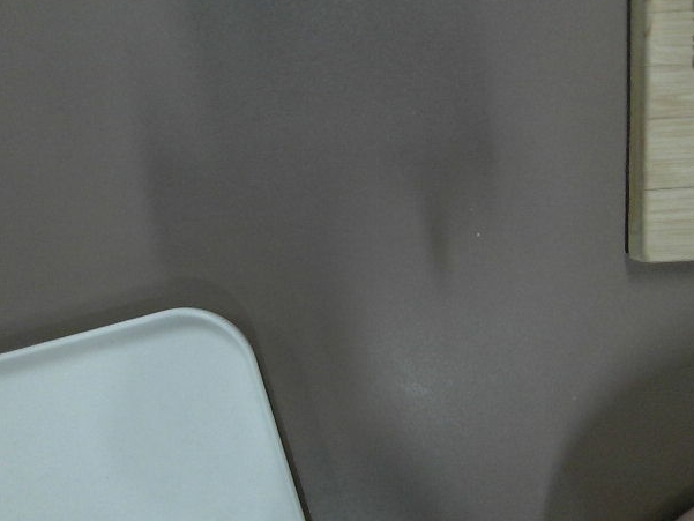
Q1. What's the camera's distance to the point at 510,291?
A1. Roughly 25.7 centimeters.

